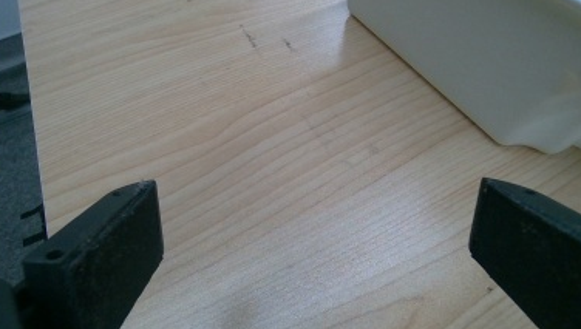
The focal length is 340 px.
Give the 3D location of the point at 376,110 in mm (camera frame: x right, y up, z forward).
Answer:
(51, 32, 203)

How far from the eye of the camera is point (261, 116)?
0.20 m

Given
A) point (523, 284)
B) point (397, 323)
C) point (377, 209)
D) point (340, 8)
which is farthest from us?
point (340, 8)

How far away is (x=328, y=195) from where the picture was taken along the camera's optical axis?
174 millimetres

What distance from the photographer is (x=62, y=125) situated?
204 millimetres

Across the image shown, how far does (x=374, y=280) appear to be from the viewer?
150 mm

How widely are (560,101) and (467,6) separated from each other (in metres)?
0.06

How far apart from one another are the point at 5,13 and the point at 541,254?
5.525 feet

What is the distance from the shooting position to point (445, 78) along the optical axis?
19.5cm

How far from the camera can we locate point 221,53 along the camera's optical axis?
0.24m

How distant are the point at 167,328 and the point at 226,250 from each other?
41 millimetres

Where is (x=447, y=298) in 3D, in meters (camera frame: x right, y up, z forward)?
(0.067, -0.058, 0.144)

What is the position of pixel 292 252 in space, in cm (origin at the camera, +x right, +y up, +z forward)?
(0.1, -4.2, 15.8)

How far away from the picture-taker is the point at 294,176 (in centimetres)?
18.0

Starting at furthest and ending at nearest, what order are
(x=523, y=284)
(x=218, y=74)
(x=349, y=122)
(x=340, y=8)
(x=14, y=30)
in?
(x=14, y=30)
(x=340, y=8)
(x=218, y=74)
(x=349, y=122)
(x=523, y=284)

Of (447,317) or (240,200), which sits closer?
(447,317)

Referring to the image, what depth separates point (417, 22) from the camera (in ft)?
0.64

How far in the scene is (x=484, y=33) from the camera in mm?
159

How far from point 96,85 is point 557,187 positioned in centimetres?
27.7

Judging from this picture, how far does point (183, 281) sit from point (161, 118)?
10.3cm

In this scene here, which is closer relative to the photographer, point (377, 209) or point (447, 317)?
point (447, 317)

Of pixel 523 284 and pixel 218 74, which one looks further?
pixel 218 74

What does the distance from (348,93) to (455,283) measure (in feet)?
0.40
